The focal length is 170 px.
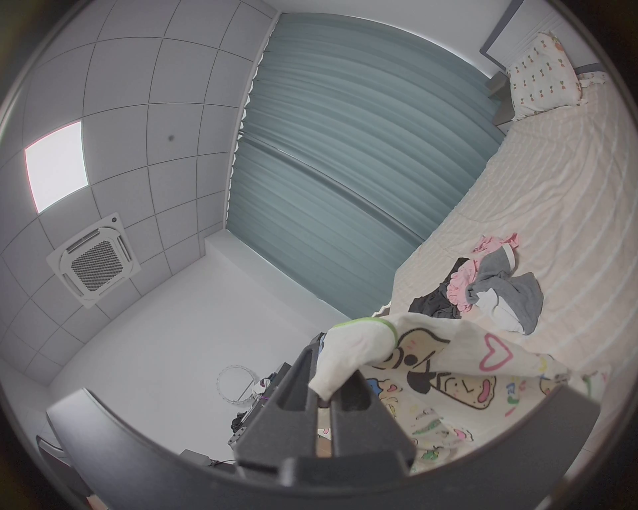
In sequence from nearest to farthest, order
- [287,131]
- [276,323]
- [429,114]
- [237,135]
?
[429,114]
[287,131]
[237,135]
[276,323]

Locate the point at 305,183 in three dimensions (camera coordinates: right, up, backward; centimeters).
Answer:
(-14.6, 79.3, -182.9)

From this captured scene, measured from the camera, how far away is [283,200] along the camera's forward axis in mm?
2060

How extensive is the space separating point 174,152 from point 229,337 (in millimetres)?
2355

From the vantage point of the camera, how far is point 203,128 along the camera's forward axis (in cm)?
140.8

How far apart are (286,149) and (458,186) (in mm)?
1751

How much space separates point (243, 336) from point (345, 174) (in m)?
2.412

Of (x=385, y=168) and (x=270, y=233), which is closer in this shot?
(x=385, y=168)

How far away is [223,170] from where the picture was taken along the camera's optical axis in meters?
2.087

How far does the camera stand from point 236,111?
159.2cm

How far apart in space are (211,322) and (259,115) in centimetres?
277.5

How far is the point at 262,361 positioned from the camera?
2.037 metres

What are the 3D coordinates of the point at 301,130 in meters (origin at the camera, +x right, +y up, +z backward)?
(-0.181, 1.292, -1.539)

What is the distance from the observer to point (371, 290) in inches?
84.75

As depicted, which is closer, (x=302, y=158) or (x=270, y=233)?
(x=302, y=158)

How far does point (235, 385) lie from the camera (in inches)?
66.02

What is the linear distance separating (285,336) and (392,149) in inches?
105.38

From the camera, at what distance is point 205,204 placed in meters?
2.149

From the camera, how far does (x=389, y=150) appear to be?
1315 mm

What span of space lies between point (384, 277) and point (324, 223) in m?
0.949

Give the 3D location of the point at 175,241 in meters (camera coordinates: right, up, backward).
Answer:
(-2.036, 0.187, -2.005)

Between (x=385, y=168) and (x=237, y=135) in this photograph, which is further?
(x=237, y=135)

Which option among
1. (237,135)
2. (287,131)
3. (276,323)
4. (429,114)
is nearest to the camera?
(429,114)
